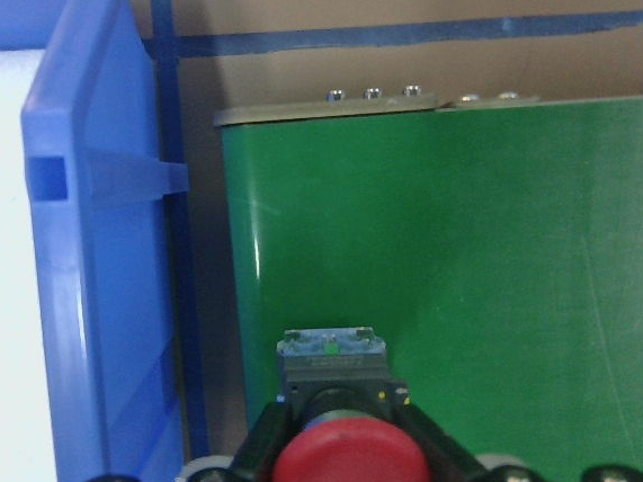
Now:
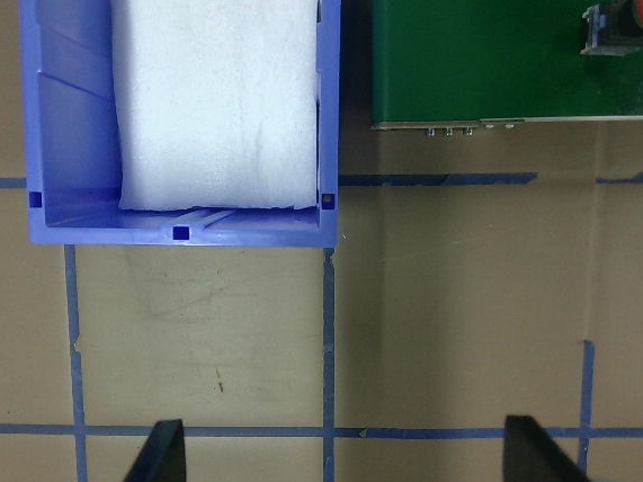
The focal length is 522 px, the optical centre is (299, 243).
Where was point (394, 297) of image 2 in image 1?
out of view
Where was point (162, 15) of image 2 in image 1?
out of view
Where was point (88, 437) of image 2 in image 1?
out of view
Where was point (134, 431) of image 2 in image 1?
out of view
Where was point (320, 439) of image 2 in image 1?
out of view
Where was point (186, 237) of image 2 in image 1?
out of view
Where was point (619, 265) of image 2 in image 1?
out of view
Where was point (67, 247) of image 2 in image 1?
out of view
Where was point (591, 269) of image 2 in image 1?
out of view
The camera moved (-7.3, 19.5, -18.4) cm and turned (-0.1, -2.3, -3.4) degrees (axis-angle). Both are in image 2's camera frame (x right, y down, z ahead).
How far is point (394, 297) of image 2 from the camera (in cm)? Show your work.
Same point in image 1: out of view, so can't triangulate
Estimated depth: about 48.2 cm
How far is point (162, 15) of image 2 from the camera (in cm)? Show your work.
Same point in image 1: out of view, so can't triangulate
Estimated depth: about 42.4 cm
